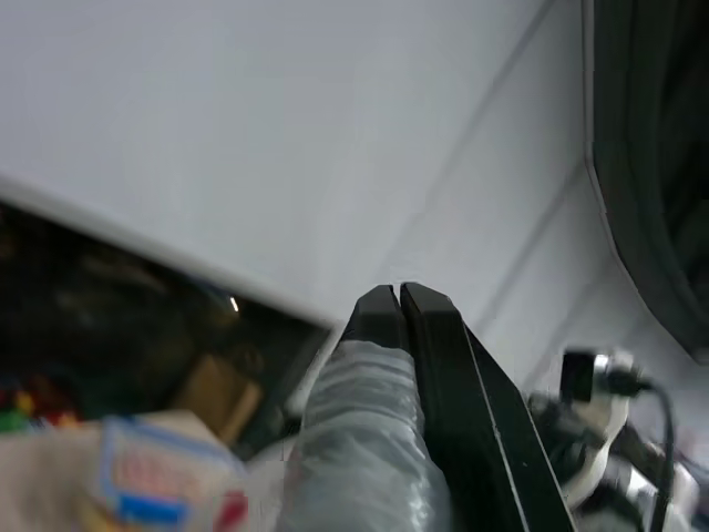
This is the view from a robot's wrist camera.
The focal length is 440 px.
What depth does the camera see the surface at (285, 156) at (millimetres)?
Looks like 821 mm.
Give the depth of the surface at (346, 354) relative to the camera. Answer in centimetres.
It's roughly 7.4 cm from the lens.
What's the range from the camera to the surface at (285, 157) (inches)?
32.4 in.
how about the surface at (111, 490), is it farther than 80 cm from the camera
no
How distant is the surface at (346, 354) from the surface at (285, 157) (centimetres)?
Looks like 78.9 cm.
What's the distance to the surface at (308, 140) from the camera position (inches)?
That's 32.7 in.
